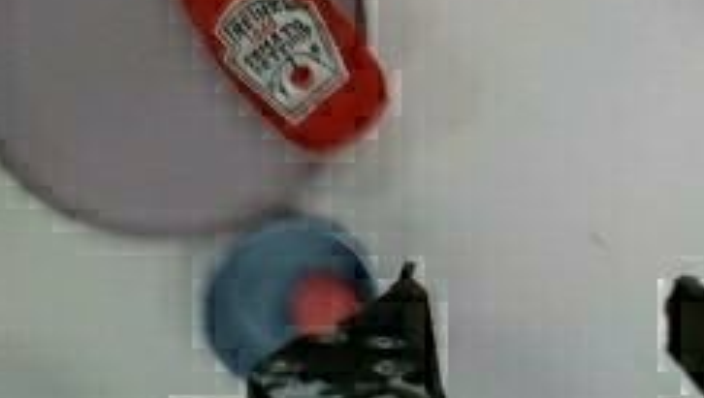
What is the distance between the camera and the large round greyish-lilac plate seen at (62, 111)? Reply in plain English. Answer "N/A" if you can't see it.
It's roughly 52.8 centimetres from the lens.
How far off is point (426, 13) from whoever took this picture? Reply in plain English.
About 53.9 centimetres from the camera.
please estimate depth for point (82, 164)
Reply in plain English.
I'd say 53.0 centimetres.
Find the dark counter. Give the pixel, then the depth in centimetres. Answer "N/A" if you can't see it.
N/A
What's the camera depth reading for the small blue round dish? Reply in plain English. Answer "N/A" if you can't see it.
I'd estimate 52.4 centimetres.
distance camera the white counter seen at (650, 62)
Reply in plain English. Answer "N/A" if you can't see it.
Somewhere near 54.3 centimetres.
